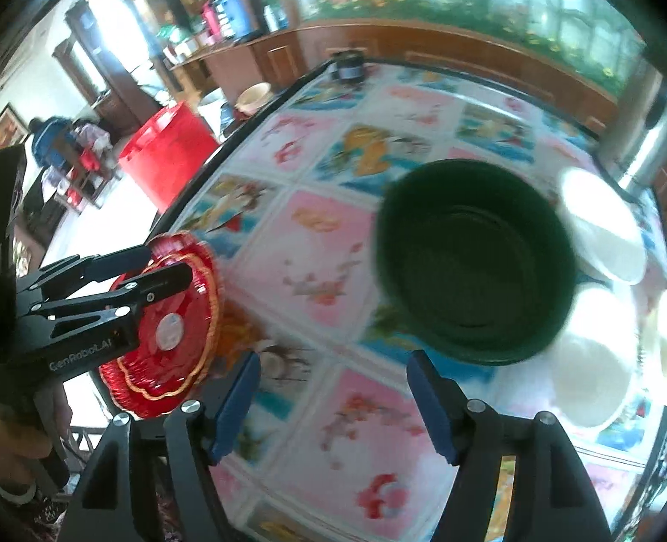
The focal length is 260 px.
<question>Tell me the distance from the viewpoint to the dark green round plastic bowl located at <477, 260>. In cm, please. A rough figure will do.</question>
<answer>About 22 centimeters.</answer>
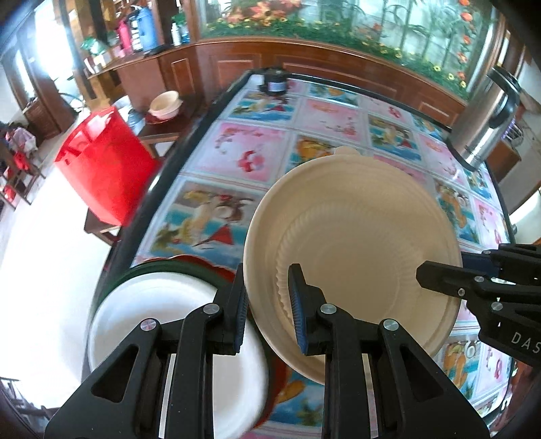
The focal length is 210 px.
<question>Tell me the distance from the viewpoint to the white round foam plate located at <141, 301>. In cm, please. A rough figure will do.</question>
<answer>About 14 centimeters.</answer>
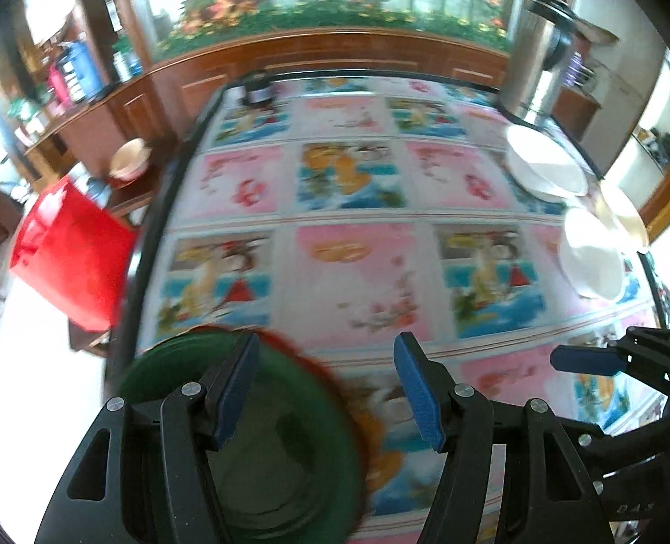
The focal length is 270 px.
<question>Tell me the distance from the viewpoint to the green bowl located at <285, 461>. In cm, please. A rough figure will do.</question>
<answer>About 17 centimeters.</answer>
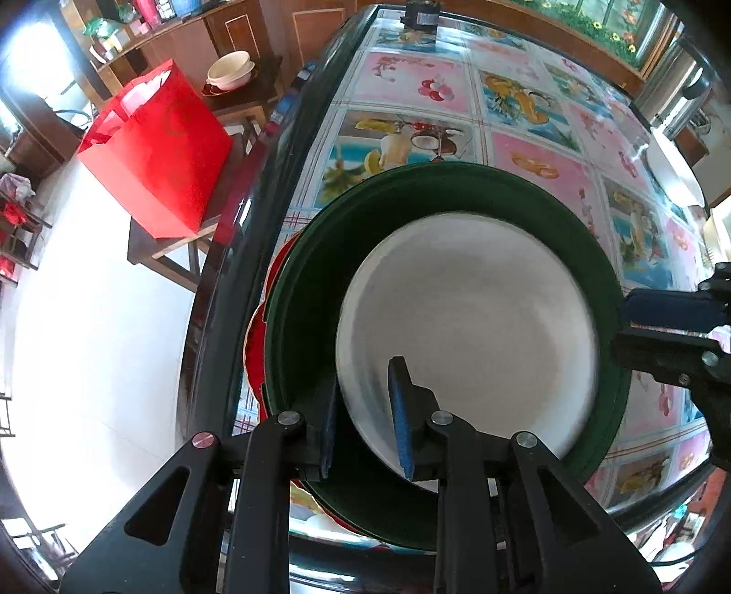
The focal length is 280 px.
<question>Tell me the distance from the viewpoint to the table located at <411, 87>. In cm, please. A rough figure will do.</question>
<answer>About 24 centimeters.</answer>
